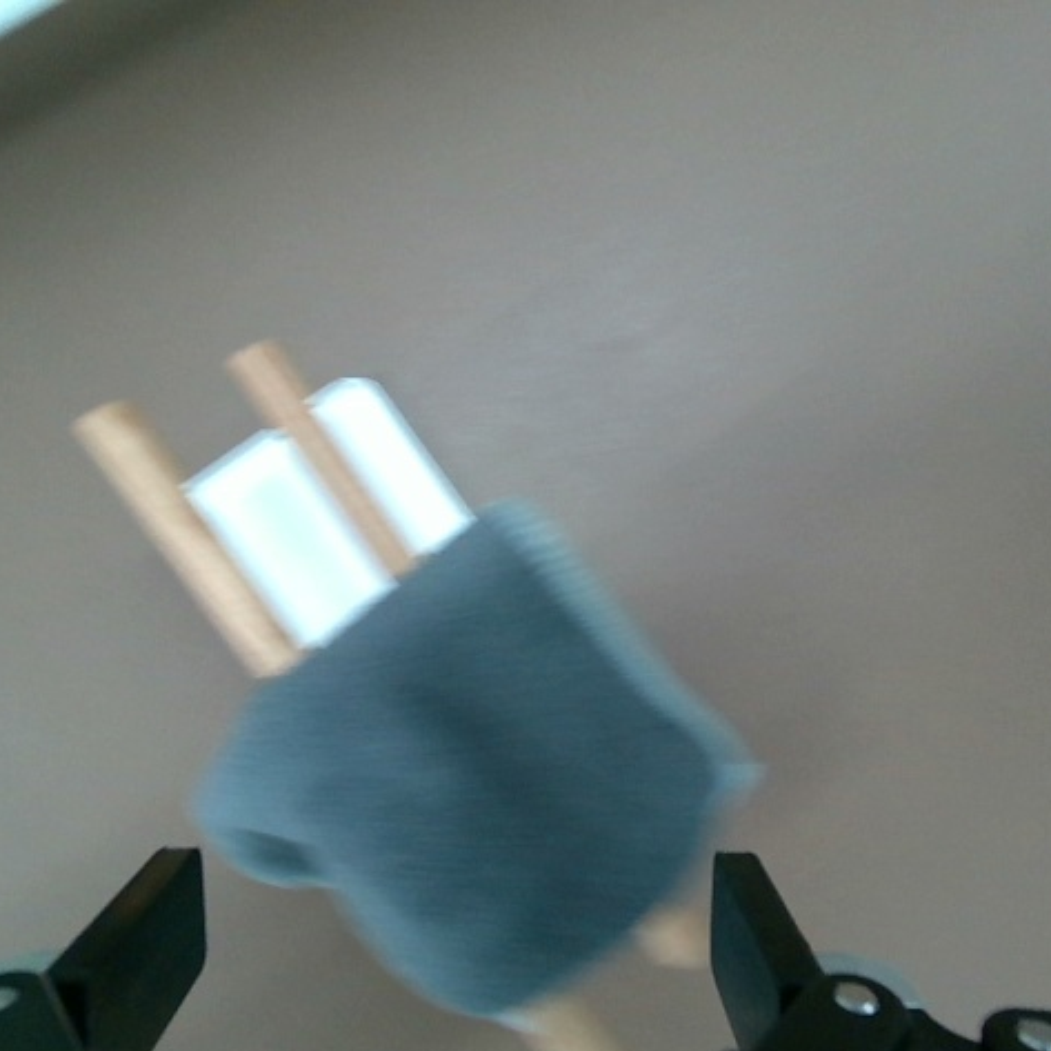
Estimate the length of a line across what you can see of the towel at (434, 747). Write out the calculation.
Actual size ≈ 8.7 cm
Edges: (337, 637), (613, 948)
Size in pixels = sqrt((613 - 337)^2 + (948 - 637)^2) = 416 px
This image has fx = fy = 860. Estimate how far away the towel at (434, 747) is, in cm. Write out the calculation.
Distance = focal length * actual size / size in pixels = 860 * 8.7 / 416 = 18.0 cm
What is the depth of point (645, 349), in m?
0.374
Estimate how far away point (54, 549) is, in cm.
36.1
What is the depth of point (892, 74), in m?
0.380
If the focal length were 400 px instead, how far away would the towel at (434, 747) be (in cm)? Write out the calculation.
Distance = focal length * actual size / size in pixels = 400 * 8.7 / 416 = 8.4 cm
